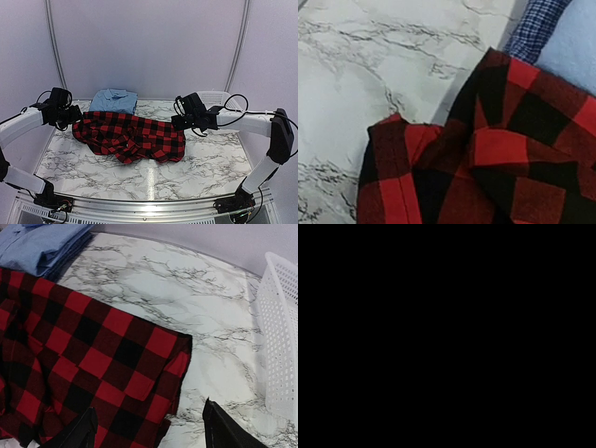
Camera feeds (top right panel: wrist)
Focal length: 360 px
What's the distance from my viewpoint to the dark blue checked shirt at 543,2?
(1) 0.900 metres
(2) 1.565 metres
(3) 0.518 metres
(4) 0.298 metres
4

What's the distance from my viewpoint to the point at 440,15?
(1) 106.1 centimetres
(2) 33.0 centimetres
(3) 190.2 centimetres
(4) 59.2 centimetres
2

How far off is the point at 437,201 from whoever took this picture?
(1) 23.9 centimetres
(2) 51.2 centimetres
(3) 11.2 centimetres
1

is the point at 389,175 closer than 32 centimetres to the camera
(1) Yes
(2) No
1

